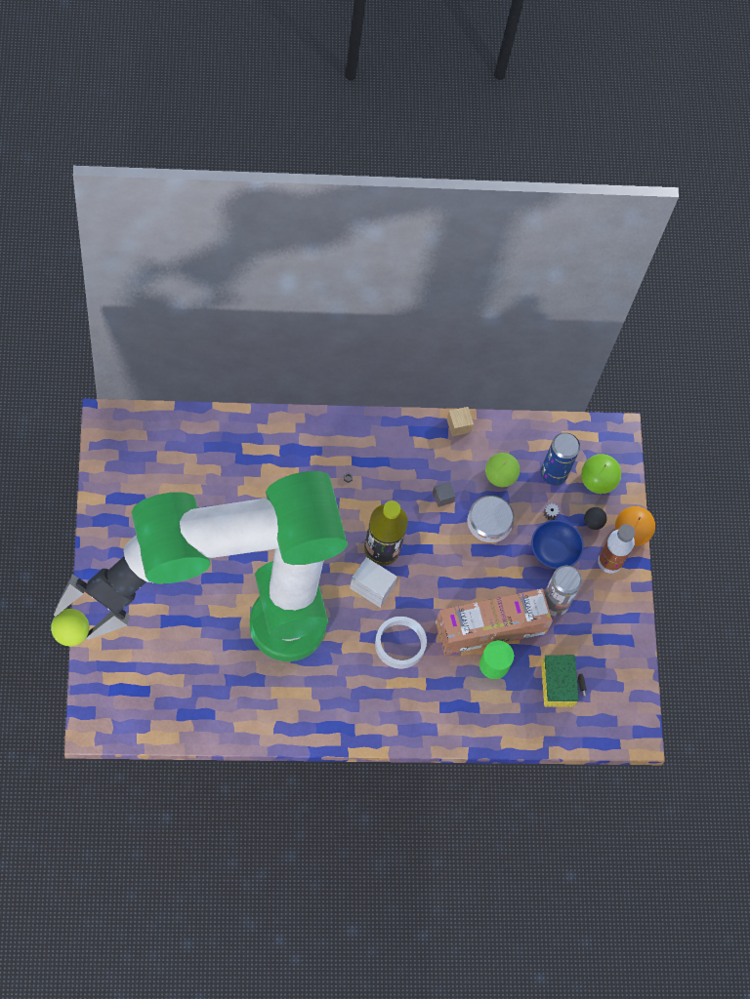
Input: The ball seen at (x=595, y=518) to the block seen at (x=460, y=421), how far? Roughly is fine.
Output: 1 foot
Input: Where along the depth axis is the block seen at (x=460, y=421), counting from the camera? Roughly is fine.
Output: 12 feet
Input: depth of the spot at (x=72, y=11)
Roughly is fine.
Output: 16 feet
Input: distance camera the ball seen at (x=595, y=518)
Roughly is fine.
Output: 12 feet
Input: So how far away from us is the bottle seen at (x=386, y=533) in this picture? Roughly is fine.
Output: 11 feet
